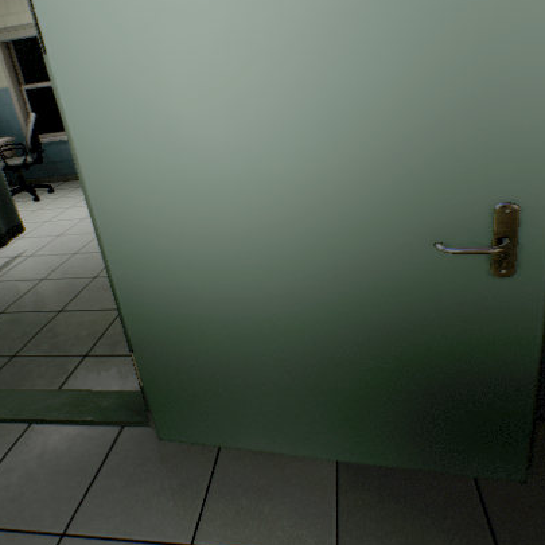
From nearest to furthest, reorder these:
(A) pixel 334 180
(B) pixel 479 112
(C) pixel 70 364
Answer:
1. (B) pixel 479 112
2. (A) pixel 334 180
3. (C) pixel 70 364

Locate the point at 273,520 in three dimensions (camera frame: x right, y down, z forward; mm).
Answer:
(1, 868, 1670)

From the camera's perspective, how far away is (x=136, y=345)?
176 centimetres

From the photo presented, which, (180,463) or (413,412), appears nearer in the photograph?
(413,412)

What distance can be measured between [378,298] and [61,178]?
23.2 feet

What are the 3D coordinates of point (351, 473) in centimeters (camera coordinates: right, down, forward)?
(30, 76, 179)

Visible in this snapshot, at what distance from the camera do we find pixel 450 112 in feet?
3.58

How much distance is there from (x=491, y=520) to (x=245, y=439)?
2.97ft

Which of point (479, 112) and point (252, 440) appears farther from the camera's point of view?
point (252, 440)

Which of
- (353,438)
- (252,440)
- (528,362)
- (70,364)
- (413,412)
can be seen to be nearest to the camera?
(528,362)

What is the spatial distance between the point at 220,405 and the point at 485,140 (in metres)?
1.36

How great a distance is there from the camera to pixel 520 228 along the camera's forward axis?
1.20 meters

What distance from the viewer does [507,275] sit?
1.26 meters

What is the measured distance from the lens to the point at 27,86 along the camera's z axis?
21.3 feet

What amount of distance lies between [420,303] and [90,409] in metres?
1.70

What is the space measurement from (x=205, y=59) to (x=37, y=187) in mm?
6146

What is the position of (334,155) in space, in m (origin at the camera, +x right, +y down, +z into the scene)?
(0.18, -0.34, 1.21)

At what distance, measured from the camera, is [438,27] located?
100 centimetres

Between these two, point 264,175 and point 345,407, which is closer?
point 264,175

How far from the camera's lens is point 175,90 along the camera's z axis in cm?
122

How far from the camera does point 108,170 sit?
140 centimetres

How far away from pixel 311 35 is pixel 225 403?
1381 mm

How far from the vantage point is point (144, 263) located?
155 cm
